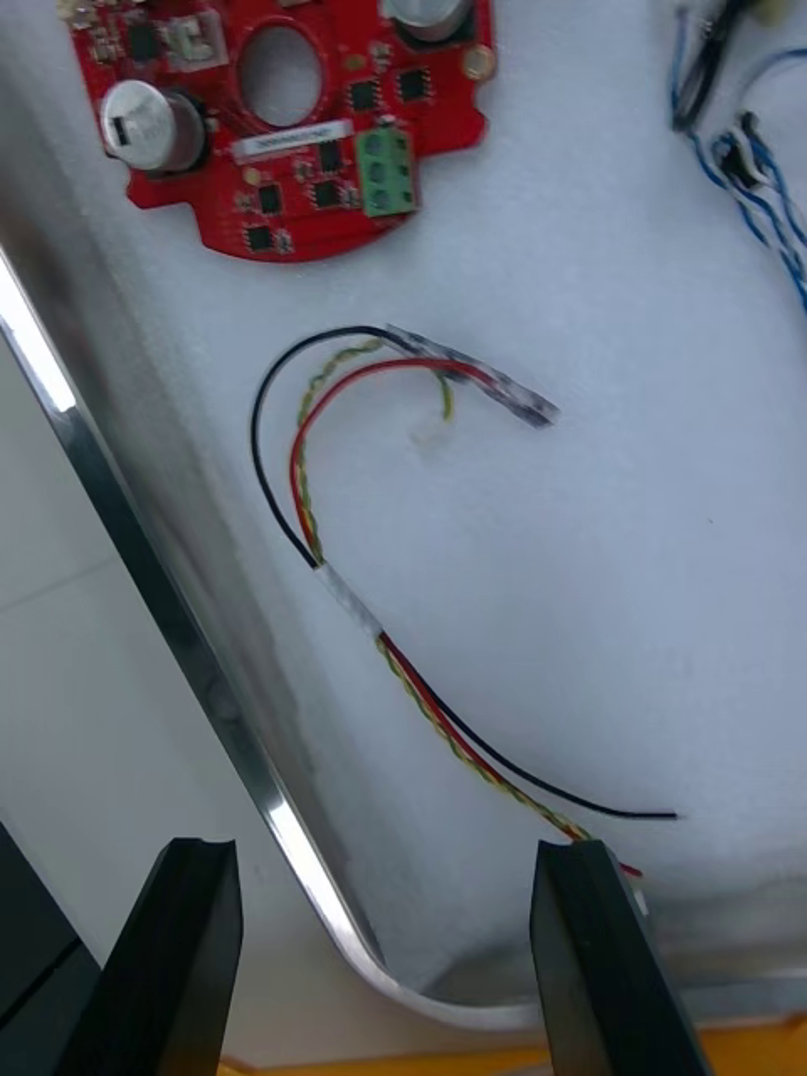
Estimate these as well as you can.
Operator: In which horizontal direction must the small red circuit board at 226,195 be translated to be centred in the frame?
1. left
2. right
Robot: 2
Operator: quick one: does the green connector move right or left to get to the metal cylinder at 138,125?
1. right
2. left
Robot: 2
